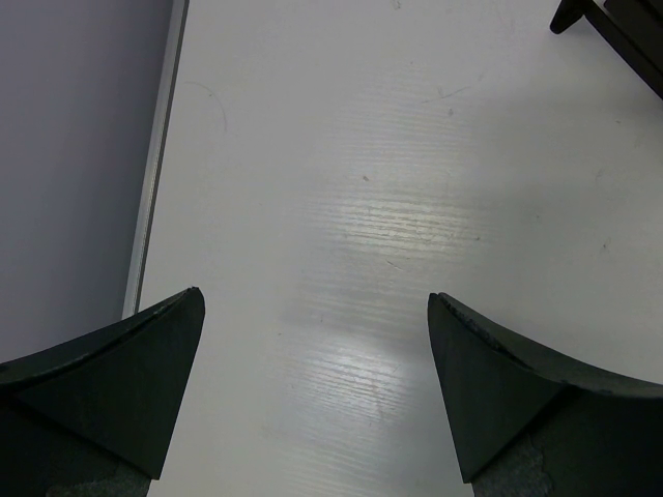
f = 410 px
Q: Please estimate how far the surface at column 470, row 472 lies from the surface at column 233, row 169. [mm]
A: 236 millimeters.
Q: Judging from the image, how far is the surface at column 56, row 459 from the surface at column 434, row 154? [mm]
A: 230 millimeters.
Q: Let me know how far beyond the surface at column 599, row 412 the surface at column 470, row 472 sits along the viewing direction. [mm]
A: 51 millimeters.
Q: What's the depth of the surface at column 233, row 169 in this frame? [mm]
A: 283 millimeters.
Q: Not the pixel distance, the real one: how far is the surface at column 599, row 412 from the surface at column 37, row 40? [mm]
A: 336 millimeters.
